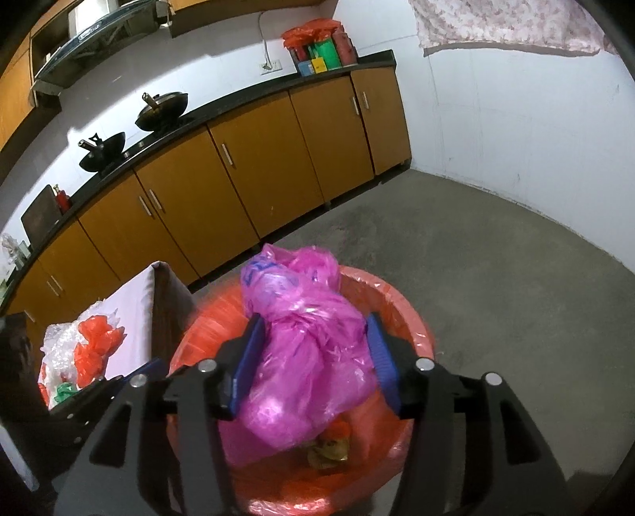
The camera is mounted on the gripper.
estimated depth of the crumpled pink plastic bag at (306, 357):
9.2 cm
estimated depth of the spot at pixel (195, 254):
110.6 cm
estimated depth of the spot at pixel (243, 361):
7.8 cm
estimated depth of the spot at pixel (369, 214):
126.4 cm
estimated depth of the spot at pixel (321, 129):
112.6 cm
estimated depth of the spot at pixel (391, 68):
110.3 cm
